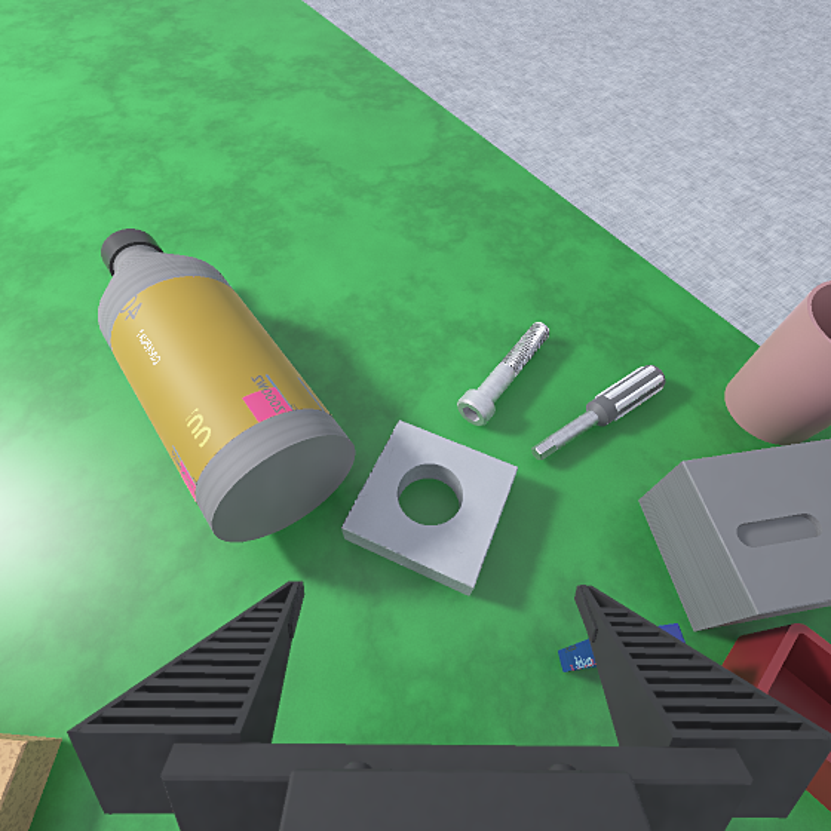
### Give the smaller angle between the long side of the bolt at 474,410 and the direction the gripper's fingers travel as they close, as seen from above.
53°

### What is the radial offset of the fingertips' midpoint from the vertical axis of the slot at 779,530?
5.4 inches

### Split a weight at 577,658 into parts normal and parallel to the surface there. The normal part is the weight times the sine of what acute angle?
0°

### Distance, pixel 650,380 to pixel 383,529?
6.4 inches

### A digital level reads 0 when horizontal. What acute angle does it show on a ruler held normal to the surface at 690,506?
0°

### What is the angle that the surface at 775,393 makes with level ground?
88°

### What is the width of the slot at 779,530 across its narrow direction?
0.4 inches

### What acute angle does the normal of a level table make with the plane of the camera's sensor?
59°

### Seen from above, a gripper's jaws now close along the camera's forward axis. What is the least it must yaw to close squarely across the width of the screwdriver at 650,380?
34°

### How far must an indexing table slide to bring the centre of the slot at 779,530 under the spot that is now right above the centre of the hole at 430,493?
5.3 inches

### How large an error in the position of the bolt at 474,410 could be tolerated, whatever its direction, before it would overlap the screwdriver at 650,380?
1.0 inches

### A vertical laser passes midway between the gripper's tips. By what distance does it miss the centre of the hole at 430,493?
2.2 inches

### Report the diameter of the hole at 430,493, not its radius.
1.2 inches

